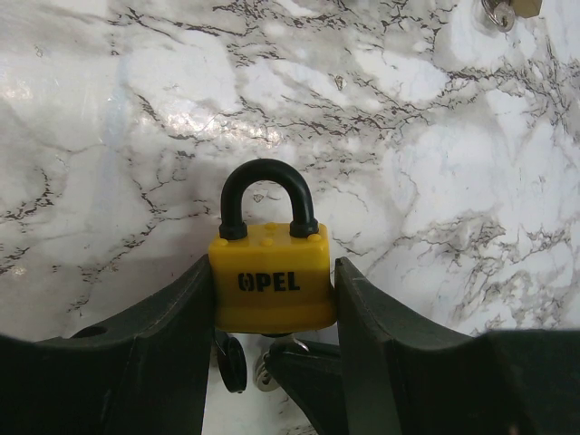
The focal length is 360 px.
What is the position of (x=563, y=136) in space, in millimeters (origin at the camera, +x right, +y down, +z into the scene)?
(246, -78, 319)

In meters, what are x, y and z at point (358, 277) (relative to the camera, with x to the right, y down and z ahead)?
(0.022, 0.019, 0.119)

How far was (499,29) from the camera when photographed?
0.730 feet

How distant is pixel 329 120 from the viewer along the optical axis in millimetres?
174

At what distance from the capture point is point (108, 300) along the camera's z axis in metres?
0.13

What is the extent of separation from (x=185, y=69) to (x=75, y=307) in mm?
97

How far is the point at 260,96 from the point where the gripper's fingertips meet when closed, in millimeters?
73

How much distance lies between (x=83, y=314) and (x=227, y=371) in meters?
0.06

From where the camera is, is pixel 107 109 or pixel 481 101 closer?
pixel 107 109

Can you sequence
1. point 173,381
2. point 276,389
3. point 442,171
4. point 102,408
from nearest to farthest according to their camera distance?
point 102,408 < point 173,381 < point 276,389 < point 442,171

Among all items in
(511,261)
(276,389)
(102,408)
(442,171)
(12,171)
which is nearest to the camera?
(102,408)

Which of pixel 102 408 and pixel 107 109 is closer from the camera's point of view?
pixel 102 408

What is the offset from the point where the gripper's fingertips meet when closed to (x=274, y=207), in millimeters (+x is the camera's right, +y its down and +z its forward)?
(-2, -26, 16)

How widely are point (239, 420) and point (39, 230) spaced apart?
12.8 cm

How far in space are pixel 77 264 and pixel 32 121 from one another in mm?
49

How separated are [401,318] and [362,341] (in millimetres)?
14

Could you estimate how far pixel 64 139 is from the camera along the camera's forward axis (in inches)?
4.58

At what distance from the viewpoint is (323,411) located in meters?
0.16

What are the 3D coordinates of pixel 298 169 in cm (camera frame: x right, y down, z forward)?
(0.3, -2.5, 16.9)

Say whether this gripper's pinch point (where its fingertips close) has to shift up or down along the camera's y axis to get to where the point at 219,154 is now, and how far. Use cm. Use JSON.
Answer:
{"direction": "up", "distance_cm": 4.7}

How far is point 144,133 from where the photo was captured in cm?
13.0

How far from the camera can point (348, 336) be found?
11.5cm

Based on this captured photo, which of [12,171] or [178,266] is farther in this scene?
[178,266]

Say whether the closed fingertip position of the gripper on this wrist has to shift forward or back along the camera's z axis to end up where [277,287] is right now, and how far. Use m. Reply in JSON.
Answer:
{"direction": "back", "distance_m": 0.024}

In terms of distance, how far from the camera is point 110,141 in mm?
124

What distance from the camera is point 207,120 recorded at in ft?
0.46

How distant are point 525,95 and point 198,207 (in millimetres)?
267
